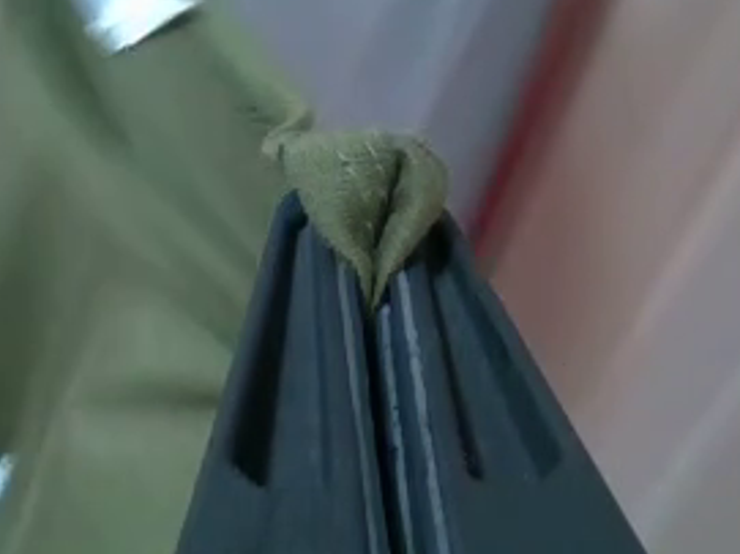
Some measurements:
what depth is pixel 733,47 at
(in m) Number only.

0.593

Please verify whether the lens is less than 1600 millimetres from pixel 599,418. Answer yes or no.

Yes

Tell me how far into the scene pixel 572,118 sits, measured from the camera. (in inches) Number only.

26.6

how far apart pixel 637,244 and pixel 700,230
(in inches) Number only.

1.8

